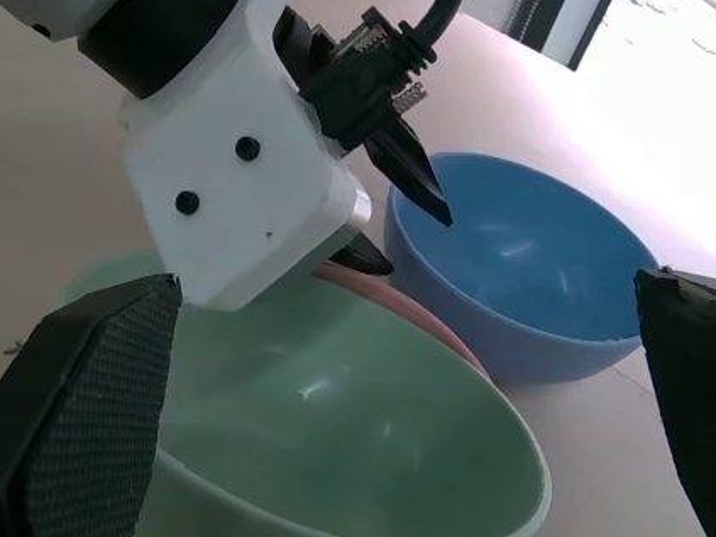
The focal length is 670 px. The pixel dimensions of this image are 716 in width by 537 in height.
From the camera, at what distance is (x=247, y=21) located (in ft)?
0.592

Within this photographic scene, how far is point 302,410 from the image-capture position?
0.245 metres

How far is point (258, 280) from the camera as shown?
0.581 ft

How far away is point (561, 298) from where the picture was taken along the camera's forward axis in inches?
14.14

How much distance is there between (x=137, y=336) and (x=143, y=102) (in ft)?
0.438

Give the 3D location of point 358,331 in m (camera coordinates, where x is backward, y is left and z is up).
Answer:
(-0.246, 0.000, -0.023)

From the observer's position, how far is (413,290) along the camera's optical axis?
28.5 cm

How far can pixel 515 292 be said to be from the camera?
1.202 feet

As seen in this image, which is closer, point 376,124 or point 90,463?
point 90,463

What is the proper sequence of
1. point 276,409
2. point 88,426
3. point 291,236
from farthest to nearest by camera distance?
point 276,409 > point 291,236 > point 88,426

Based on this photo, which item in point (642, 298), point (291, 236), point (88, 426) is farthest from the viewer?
point (291, 236)

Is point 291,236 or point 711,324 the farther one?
point 291,236

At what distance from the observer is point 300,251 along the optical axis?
17.5 cm

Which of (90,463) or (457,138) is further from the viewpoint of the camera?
(457,138)

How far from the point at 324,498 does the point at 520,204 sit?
203 millimetres

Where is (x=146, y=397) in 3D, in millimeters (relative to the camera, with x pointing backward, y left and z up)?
(-87, 27, -17)

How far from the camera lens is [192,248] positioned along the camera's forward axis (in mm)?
179

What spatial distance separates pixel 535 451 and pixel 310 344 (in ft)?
0.297

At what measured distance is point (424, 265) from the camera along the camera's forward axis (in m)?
0.276

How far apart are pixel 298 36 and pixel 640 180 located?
0.436 meters

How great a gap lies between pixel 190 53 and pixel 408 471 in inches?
6.03

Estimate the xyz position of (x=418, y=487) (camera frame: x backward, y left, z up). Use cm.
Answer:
(-22.8, -2.0, -7.3)

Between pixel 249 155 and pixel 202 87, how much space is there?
24 mm
